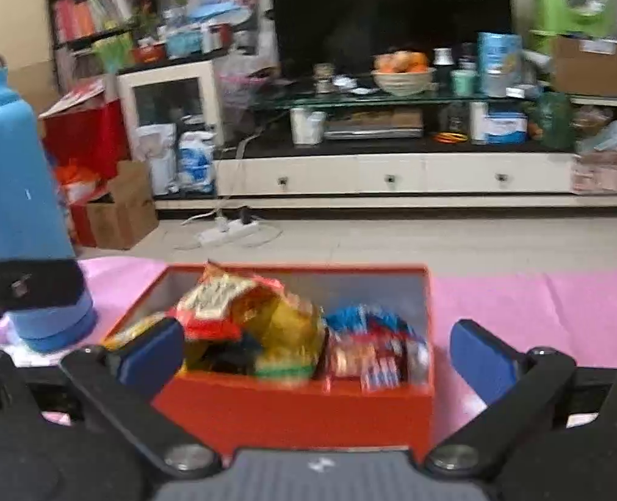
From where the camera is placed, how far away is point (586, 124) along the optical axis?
1.379m

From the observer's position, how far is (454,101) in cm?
148.6

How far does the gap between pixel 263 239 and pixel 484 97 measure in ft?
3.082

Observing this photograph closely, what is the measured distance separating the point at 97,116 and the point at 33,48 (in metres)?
0.770

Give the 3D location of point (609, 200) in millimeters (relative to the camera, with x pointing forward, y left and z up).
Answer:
(1397, -1099, 164)

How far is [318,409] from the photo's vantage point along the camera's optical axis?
1.006 ft

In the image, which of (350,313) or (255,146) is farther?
(255,146)

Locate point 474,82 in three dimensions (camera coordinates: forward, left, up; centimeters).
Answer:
(147.0, -59.1, 59.4)

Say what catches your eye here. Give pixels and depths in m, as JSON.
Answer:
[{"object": "red cookie packet", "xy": [371, 355], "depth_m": 0.364}, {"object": "tall blue thermos", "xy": [11, 212], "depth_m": 0.459}, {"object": "orange box", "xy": [298, 410], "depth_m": 0.311}]

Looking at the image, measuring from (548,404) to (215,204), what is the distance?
69.51 inches

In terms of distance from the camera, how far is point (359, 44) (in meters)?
1.658

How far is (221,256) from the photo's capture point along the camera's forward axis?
1.573 metres

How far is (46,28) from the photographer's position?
193.4cm

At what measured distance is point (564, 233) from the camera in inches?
56.04

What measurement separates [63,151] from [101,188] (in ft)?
0.998

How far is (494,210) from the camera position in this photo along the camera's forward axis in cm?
162.1

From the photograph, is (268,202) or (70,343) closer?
(70,343)

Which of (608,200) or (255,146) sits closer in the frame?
(608,200)
